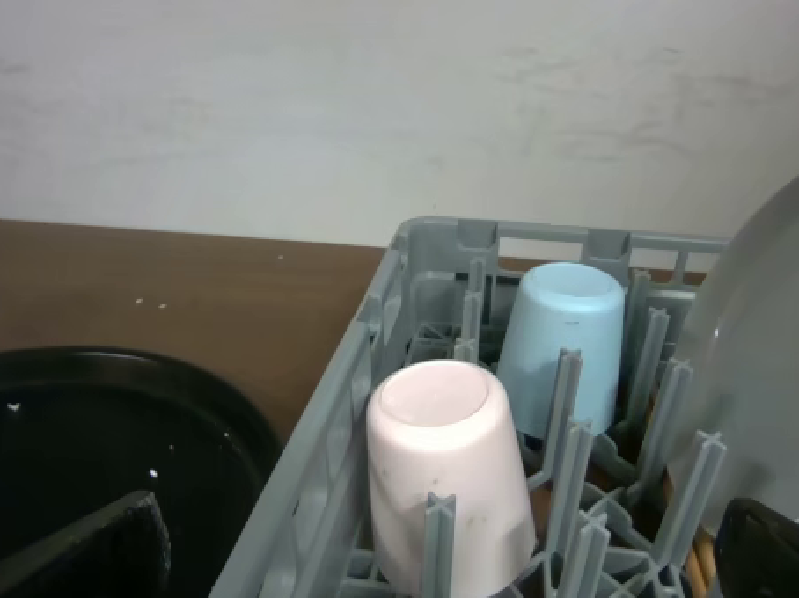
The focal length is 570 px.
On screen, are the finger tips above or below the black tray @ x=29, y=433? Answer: Below.
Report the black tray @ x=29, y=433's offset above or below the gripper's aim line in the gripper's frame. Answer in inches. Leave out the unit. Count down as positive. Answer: 5.7
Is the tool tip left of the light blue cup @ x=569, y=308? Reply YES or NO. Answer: YES.
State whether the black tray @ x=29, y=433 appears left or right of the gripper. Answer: left
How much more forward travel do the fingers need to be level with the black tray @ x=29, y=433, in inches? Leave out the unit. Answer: 8.7
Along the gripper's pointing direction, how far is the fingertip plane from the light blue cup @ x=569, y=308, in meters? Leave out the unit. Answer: 0.208
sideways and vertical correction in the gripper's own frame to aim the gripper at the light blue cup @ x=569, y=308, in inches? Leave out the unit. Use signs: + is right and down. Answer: (2.8, 2.1)
